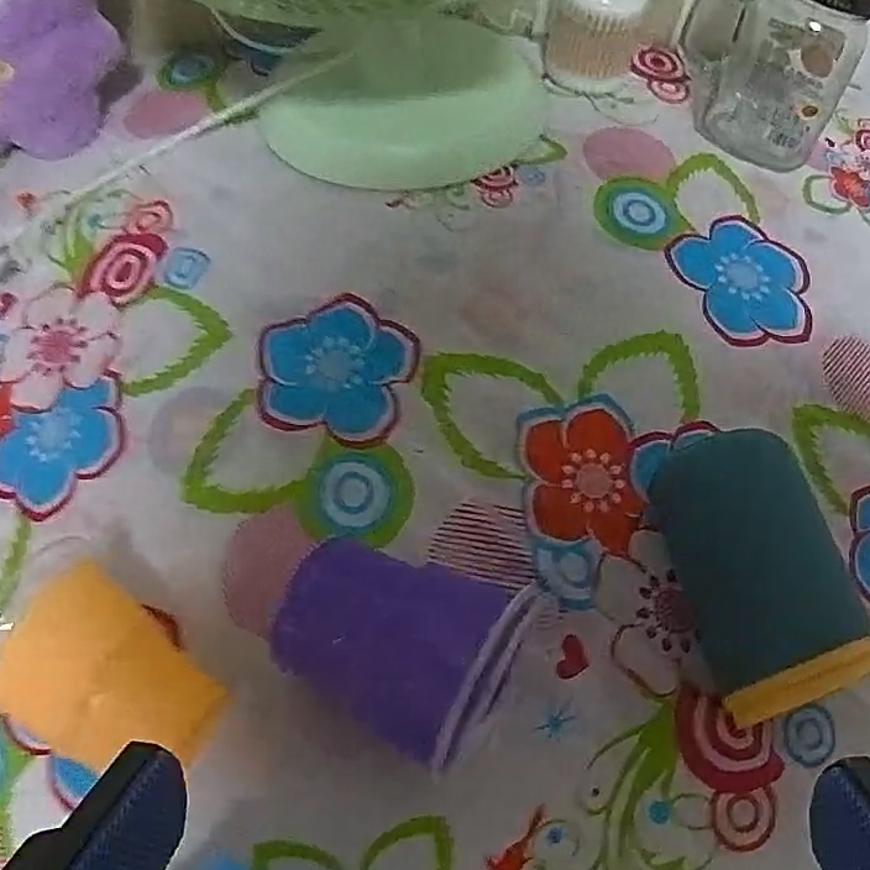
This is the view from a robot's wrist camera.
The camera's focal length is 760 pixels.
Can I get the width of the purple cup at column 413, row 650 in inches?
3.0 in

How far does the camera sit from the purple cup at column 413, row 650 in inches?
8.9 in

